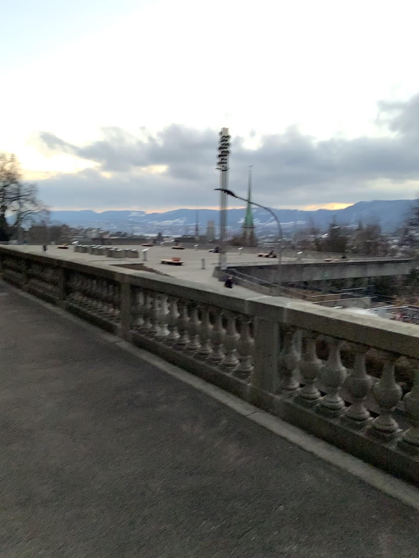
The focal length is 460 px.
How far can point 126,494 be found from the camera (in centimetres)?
301

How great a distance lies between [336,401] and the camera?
3.78m

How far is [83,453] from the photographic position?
11.6 ft

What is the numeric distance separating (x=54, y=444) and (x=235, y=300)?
7.03 feet

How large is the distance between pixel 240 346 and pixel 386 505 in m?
2.13

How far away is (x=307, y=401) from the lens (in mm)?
4109

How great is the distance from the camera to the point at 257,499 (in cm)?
304

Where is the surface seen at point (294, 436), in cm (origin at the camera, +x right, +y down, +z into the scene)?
(74, 140, 399)

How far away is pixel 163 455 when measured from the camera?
140 inches

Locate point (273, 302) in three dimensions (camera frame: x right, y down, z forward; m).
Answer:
(0.59, 0.28, 4.30)

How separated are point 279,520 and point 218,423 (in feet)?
4.74

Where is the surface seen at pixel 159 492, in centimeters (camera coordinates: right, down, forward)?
(-32, 145, 306)

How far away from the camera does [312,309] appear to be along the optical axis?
400 cm

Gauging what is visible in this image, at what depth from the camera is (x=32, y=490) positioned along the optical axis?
2.99 m

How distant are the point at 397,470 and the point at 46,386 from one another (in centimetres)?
344

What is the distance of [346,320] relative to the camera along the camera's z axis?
3.64 metres
